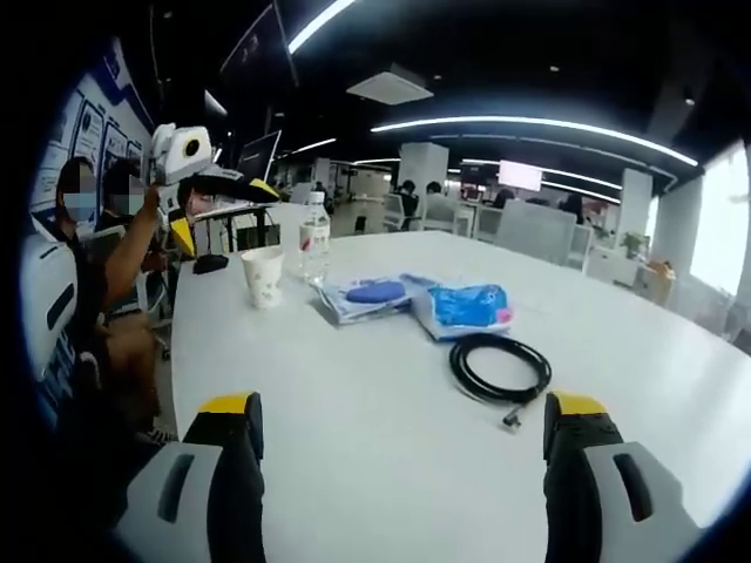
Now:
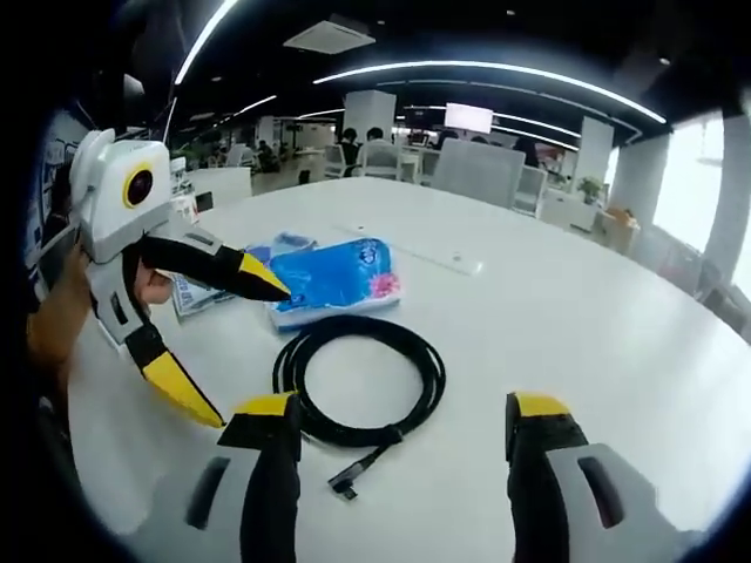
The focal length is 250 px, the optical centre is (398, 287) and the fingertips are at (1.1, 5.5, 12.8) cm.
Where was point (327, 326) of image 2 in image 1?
[473, 338]
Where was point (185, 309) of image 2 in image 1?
[344, 318]
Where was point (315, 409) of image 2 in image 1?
[486, 381]
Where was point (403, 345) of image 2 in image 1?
[522, 353]
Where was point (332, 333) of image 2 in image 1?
[476, 344]
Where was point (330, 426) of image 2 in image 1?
[491, 389]
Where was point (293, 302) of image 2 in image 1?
[447, 321]
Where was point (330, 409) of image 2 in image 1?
[489, 384]
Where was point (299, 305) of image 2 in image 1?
[451, 324]
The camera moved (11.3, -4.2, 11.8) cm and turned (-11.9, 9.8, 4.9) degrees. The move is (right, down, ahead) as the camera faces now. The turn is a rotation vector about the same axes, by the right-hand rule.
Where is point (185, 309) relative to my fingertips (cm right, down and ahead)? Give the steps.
Same point in image 1: (344, 318)
Lens distortion: too large to triangulate
Depth by eye ≈ 20.7 cm
Right of the camera ≈ -24.4 cm
Down from the camera ≈ 2.5 cm
Offset = (right, down, depth) − fingertips = (-24.4, 2.5, 20.7) − (1.1, 5.5, 12.8) = (-25.5, -3.0, 7.9) cm
Between the fingers? no
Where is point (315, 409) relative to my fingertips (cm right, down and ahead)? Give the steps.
Same point in image 1: (486, 381)
Lens distortion: too large to triangulate
Depth by eye ≈ 15.0 cm
Right of the camera ≈ -5.8 cm
Down from the camera ≈ 8.5 cm
Offset = (right, down, depth) − fingertips = (-5.8, 8.5, 15.0) − (1.1, 5.5, 12.8) = (-6.9, 3.0, 2.2) cm
Between the fingers? no
